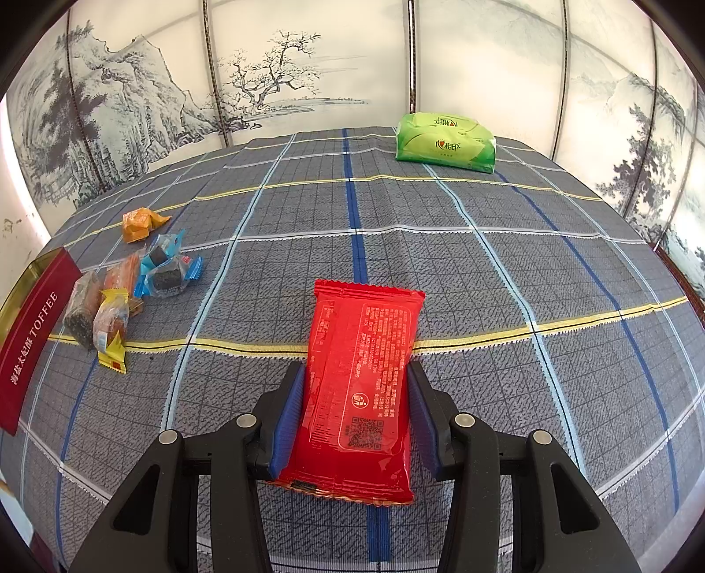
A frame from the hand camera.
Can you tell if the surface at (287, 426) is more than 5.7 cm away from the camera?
Yes.
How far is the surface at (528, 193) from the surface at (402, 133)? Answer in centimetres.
Approximately 17.8 cm.
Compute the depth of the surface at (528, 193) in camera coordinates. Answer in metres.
Maybe 0.271 m.
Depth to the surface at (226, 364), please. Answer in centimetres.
Approximately 13.6 cm.
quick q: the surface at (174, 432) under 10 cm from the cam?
Yes.
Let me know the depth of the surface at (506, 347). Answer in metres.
Roughly 0.134 m from the viewpoint.
